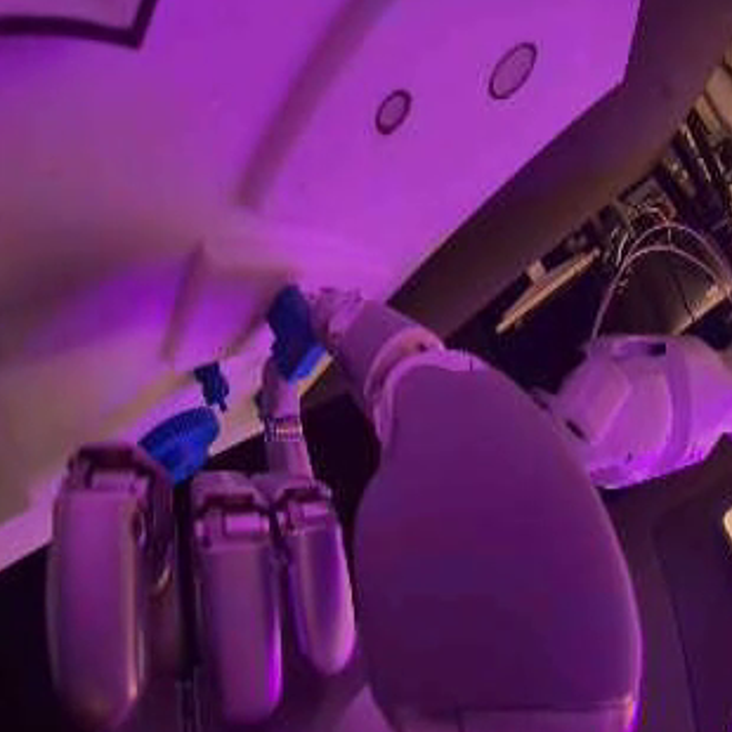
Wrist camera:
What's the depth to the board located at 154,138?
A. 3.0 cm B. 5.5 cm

B

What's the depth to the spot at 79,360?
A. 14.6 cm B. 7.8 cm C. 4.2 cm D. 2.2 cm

B

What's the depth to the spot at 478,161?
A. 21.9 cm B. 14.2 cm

B

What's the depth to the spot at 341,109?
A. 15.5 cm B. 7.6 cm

B

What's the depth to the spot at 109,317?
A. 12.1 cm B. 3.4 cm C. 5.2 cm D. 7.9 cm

D

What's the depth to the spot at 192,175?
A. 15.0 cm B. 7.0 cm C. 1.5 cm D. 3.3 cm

B

